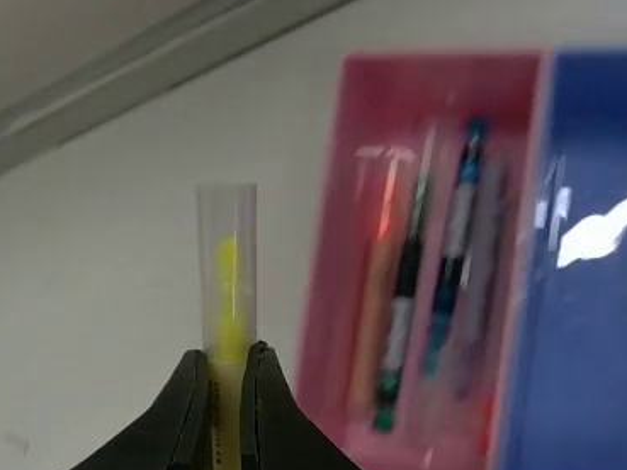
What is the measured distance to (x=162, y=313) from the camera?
1.152 ft

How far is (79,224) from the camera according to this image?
0.381 m

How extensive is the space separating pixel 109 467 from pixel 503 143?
249 mm

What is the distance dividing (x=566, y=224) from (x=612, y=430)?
0.084 meters

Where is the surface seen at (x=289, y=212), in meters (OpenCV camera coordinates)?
(-0.012, -0.011, 0.334)

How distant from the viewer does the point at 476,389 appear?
0.282 m

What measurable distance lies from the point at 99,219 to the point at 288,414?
301mm

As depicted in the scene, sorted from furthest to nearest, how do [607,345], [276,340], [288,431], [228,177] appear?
[228,177] → [276,340] → [607,345] → [288,431]

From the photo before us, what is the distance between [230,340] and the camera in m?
0.136

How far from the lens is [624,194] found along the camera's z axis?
0.280m

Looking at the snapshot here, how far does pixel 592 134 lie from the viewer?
0.287 m

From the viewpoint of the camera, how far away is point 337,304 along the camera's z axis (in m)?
0.275

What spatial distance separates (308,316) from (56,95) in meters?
0.255

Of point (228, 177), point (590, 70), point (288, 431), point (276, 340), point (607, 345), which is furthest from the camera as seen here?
point (228, 177)

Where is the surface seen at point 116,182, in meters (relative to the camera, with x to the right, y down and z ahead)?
(-0.112, -0.030, 0.375)

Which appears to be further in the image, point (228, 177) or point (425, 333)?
point (228, 177)

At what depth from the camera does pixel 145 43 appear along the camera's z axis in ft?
1.273

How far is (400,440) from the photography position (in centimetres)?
29.1

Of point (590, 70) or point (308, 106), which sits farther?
point (308, 106)

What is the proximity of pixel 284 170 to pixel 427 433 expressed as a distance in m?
0.143

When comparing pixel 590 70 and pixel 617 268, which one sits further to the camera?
pixel 617 268

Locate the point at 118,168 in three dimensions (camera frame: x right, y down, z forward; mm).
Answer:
(-111, -37, 376)

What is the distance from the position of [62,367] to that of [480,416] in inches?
9.08
